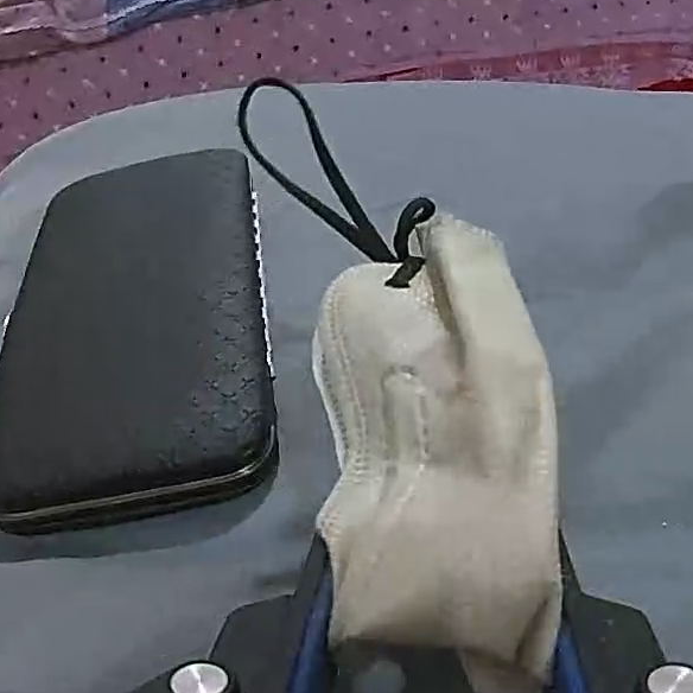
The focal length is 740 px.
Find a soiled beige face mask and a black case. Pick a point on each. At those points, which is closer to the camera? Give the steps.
Soiled beige face mask: at (437, 525), depth ≈ 9.6 cm
Black case: at (134, 401), depth ≈ 17.3 cm
Comparison: 9.6 < 17.3
Closer: soiled beige face mask
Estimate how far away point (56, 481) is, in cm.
15.6
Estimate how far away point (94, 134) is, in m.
0.30
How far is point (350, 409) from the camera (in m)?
0.11
